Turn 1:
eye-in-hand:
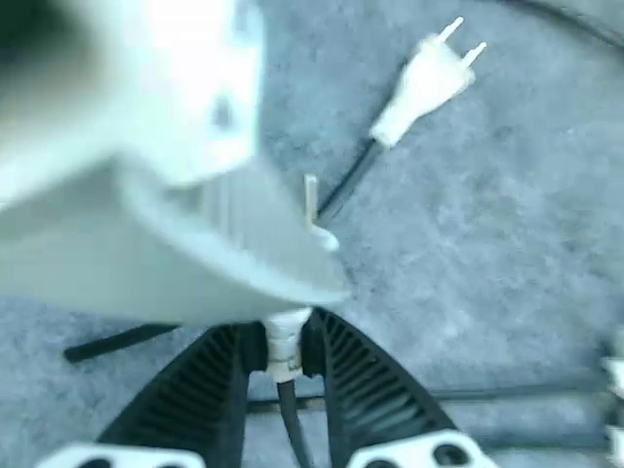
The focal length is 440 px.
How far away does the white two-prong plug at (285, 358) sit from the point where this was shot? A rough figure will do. 116 millimetres.
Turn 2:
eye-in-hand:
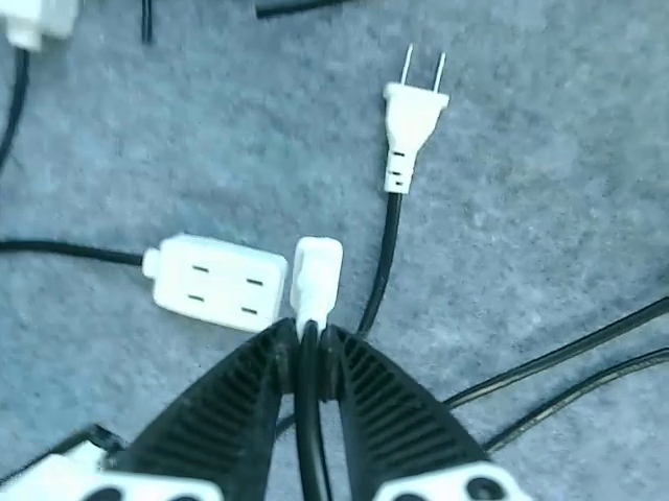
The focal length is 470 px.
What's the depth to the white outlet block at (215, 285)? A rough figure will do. 183 millimetres.
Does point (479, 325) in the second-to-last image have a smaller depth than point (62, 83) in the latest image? Yes.
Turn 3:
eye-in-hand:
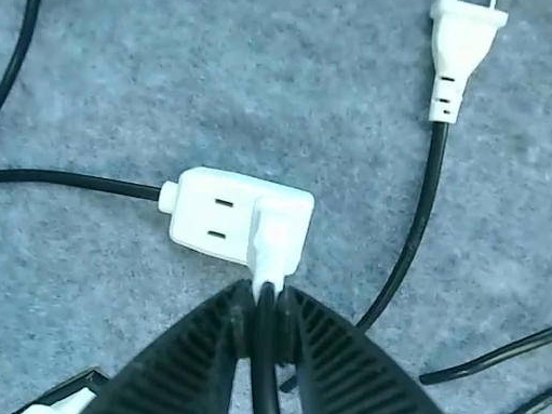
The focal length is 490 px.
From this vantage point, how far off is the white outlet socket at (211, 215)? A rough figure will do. 178 millimetres.
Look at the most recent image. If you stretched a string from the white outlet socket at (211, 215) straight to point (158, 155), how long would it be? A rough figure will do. 38 millimetres.
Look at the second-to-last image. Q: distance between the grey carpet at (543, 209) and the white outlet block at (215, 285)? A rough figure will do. 132 millimetres.
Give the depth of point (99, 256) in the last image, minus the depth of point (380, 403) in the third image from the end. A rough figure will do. 118 millimetres.
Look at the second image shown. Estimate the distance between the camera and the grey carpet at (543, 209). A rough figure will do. 185 millimetres.
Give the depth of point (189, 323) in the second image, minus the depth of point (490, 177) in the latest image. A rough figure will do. 31 millimetres.
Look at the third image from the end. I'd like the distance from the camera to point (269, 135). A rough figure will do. 160 millimetres.
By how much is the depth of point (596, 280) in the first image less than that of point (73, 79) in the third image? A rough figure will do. 32 millimetres.
